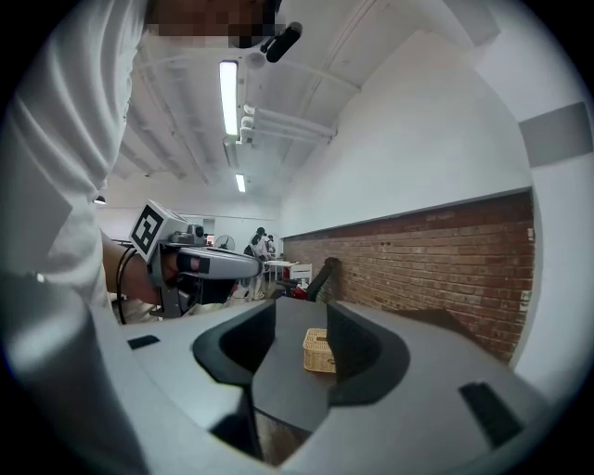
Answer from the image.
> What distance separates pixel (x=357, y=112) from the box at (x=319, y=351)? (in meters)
2.074m
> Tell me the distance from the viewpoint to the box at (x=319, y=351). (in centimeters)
35.8cm
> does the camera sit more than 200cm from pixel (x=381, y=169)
No
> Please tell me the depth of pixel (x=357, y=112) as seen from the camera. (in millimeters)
1254mm
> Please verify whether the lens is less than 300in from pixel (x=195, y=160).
Yes
